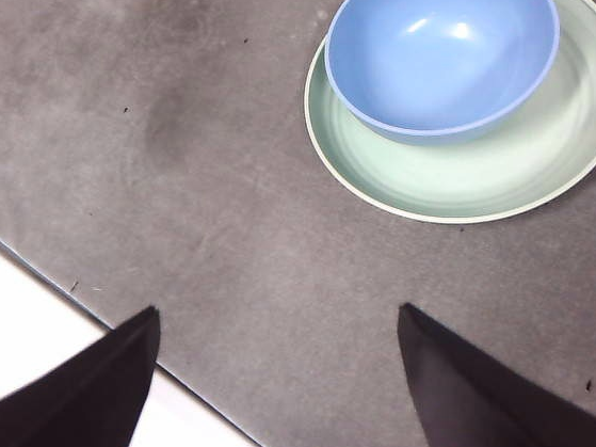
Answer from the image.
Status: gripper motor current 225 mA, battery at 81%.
Question: What direction, left or right, puts the gripper in line with the plate near (462, 170)?
Answer: Hmm, right.

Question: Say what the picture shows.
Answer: A blue bowl sits on a pale green plate on a grey-brown surface, with two dark gripper fingers at the bottom of the view.

Question: Along the gripper's pointing direction, how far is the fingertip plane from the plate near (462, 170)? No need to be exact.
Answer: About 0.20 metres, forward only.

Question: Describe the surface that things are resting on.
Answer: It is a mottled grey-brown surface with a few small dark specks.

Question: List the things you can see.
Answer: Blue bowl, pale green plate, dark gripper fingers

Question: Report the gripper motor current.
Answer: The gripper motor current is 225 mA.

Question: I want to touch the bowl near (440, 41). How should I move, in my own frame? No need to be exact.
Answer: I'd say 0.12 metres right, 0.06 metres up and 0.27 metres forward.

